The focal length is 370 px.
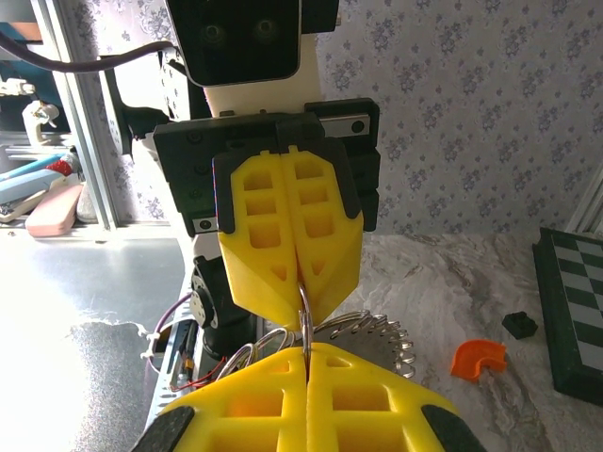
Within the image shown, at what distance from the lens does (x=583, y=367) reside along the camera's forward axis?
0.44 meters

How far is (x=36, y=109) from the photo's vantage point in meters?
0.94

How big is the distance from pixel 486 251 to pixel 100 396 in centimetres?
67.2

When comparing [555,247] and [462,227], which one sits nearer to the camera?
[555,247]

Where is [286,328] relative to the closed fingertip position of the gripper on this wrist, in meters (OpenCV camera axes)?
(-0.006, -0.001, 0.030)

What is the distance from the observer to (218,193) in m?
0.13

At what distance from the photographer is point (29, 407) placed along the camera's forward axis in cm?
41.3

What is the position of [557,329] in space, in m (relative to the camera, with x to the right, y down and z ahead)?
(0.355, 0.143, 0.507)

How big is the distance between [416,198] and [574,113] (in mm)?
331

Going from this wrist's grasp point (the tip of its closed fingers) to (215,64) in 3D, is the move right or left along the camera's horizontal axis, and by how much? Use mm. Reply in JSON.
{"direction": "left", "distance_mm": 32}

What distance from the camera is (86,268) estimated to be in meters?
0.61

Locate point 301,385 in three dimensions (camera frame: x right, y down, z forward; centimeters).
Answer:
(0.0, 3.1, 7.1)

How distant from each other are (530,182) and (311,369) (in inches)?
33.72

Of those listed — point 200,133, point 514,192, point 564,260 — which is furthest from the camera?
point 514,192

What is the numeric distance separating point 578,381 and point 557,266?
230 millimetres

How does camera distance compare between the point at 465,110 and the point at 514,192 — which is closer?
the point at 465,110

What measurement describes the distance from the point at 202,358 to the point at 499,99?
665 millimetres

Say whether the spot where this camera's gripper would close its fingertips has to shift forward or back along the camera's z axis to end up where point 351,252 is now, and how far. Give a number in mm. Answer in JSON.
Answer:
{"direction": "forward", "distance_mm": 32}

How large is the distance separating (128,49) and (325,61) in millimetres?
314

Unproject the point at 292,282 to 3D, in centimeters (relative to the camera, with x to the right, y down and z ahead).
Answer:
(-0.3, 1.8, 11.6)

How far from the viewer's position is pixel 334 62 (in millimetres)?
610

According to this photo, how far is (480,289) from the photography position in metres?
0.61

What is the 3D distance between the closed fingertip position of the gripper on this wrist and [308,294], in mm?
25

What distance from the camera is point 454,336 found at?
1.725 feet

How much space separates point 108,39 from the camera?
0.57 m

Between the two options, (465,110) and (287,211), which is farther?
(465,110)

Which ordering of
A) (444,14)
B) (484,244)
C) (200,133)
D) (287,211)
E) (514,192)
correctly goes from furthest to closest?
(514,192), (484,244), (444,14), (200,133), (287,211)
